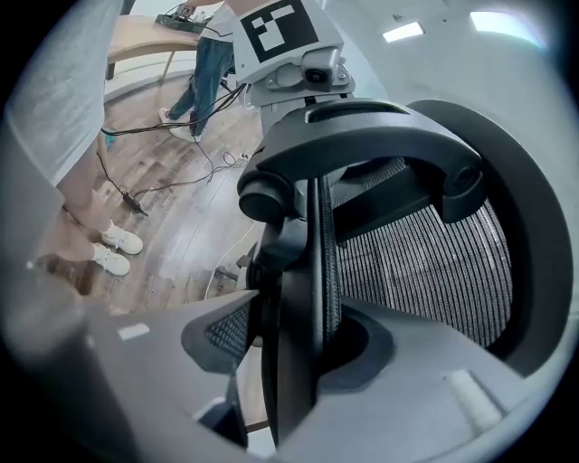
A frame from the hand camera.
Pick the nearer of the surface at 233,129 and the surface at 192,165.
the surface at 192,165
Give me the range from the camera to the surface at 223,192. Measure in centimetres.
106.9 cm
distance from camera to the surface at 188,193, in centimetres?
85.0 cm
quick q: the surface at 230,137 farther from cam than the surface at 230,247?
yes
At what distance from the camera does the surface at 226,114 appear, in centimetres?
137.5 cm
